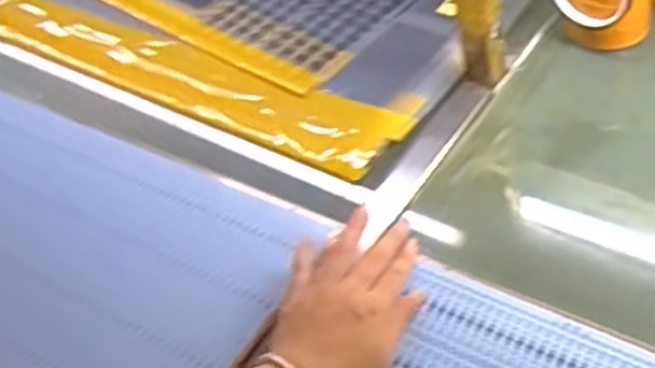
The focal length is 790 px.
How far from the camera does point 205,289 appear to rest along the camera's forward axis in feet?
2.330

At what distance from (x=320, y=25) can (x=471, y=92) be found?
0.191 m

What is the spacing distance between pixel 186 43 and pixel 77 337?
0.976ft

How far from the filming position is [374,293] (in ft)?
1.876

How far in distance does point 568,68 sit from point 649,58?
0.080 metres

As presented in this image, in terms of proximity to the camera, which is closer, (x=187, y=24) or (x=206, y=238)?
(x=206, y=238)

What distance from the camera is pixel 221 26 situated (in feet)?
2.773

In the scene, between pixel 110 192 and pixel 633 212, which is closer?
pixel 633 212

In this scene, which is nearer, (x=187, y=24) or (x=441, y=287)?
(x=441, y=287)

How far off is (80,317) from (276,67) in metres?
0.279

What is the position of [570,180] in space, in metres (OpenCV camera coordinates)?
(0.201, -0.002, 0.635)

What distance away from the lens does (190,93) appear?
0.793 metres

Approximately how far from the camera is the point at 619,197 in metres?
0.613

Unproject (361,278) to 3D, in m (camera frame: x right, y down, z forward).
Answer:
(0.026, 0.067, 0.580)

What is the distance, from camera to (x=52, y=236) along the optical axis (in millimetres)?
735

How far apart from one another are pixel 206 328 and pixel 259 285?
0.176 ft

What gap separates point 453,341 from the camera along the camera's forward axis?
56.9 centimetres

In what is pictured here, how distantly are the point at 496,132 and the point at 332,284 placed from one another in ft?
0.724

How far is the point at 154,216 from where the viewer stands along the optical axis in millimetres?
726

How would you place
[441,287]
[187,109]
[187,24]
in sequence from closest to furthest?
[441,287] → [187,109] → [187,24]

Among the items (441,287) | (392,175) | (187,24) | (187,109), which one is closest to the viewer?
(441,287)

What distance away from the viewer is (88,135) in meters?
0.744

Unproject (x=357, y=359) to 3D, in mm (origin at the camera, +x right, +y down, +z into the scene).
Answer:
(22, 116, 539)
